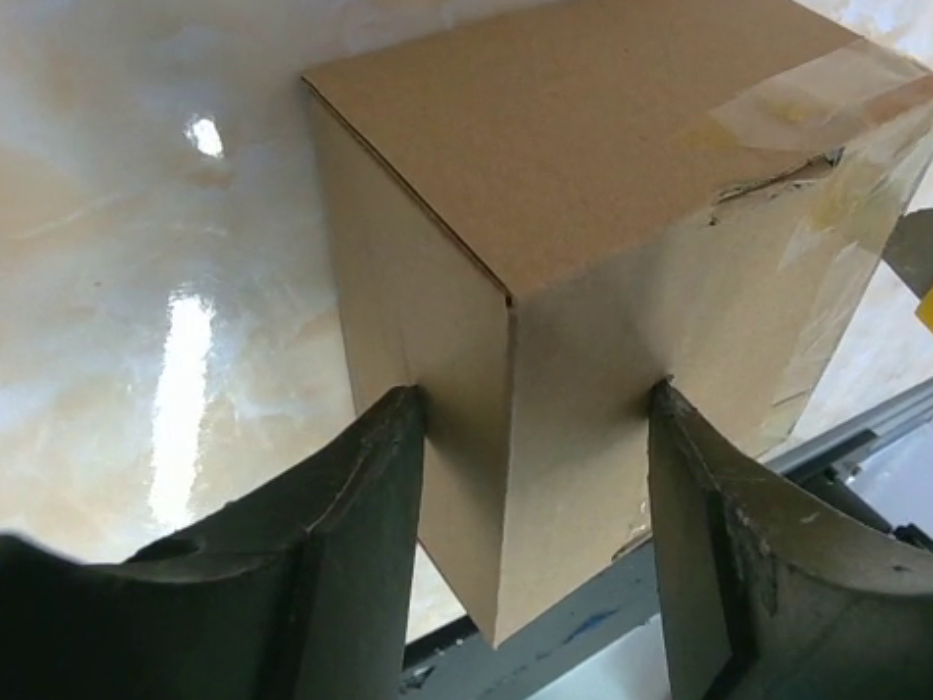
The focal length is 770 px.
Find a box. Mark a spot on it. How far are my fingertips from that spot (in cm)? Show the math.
Where the fingertips would meet: pixel (534, 405), depth ≈ 14.9 cm
Box: pixel (594, 197), depth ≈ 10.6 cm
Forward = object depth - fingertip depth = 10.6 - 14.9 = -4.3 cm
Right of the fingertips ≈ 0.8 cm
Down from the fingertips ≈ -3.4 cm
Total distance = √(forward² + right² + down²) = √((-4.3)² + 0.8² + (-3.4)²) = 5.5 cm
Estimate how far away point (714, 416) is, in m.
0.165
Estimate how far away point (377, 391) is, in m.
0.163
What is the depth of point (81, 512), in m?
0.154
